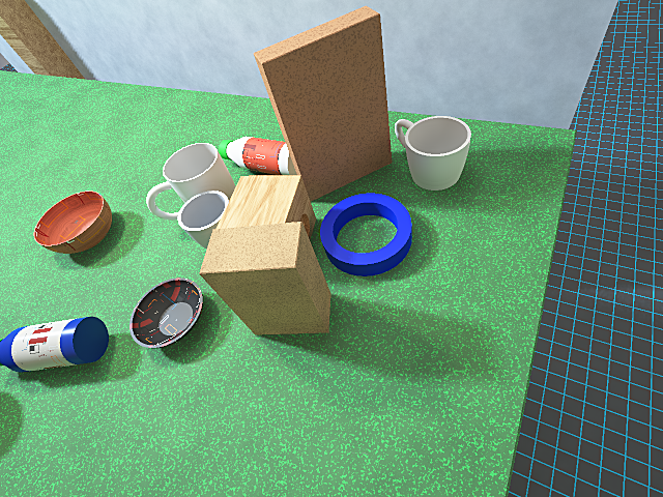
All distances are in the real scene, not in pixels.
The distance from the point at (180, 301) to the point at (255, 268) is 197 millimetres.
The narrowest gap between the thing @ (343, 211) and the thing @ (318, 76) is 46 millimetres.
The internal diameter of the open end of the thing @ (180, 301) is 80 millimetres.
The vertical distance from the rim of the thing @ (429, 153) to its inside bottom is 59 millimetres.
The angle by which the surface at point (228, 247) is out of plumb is 90 degrees.
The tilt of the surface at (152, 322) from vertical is 55 degrees.
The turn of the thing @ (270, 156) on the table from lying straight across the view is 25 degrees.
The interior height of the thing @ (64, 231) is 35 millimetres.
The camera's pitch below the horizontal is 52 degrees.
